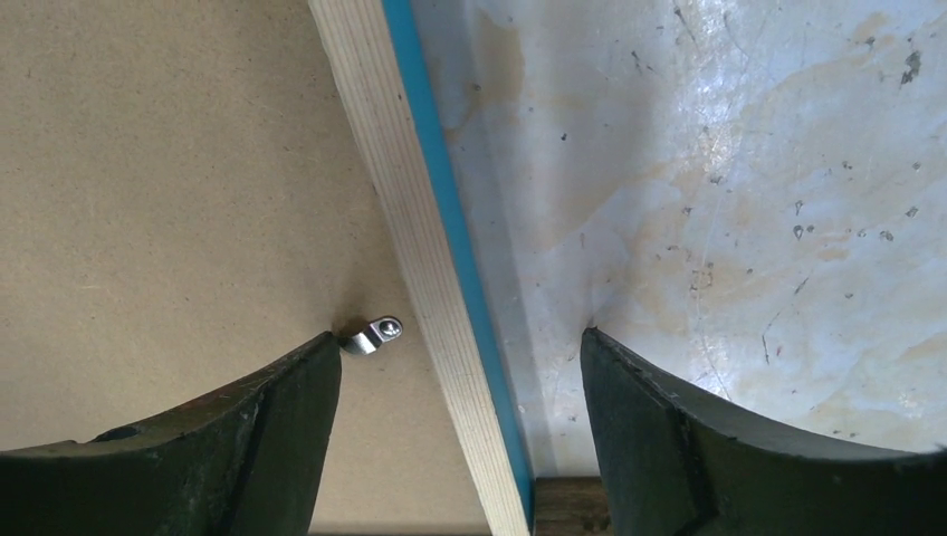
From the hand's current position, the small metal clip near column 383, row 329 is to the left.
